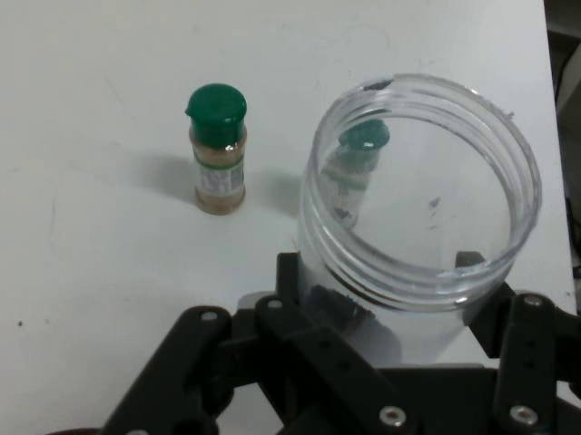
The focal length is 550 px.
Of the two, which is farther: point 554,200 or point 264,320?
point 554,200

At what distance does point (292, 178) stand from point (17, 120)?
0.740ft

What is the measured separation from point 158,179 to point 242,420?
7.61 inches

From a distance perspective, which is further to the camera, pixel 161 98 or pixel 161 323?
pixel 161 98

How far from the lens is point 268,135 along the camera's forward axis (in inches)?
18.21

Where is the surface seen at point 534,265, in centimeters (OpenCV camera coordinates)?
(18.3, 3.7, 41.6)

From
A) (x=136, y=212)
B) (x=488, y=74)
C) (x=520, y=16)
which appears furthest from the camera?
(x=520, y=16)

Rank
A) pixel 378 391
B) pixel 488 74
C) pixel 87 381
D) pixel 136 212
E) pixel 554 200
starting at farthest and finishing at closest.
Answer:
pixel 488 74 > pixel 554 200 > pixel 136 212 > pixel 87 381 > pixel 378 391

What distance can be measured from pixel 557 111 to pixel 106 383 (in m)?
1.14

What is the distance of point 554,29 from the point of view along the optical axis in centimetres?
118.1

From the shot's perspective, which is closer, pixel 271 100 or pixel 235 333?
pixel 235 333

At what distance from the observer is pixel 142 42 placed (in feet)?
1.67

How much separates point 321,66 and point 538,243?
245 millimetres

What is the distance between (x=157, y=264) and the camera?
15.23 inches

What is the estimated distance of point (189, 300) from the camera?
0.37 metres

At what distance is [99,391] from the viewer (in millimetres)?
337

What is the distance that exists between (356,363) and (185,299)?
0.28 metres

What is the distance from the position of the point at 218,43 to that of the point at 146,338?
0.963 feet

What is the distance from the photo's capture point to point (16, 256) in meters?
0.38

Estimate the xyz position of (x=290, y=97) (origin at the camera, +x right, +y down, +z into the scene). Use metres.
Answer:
(0.000, -0.107, 0.489)

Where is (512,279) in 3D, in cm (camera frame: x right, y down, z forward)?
(16.3, 4.6, 40.8)

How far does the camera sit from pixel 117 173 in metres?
0.43

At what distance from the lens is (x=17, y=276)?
0.37m
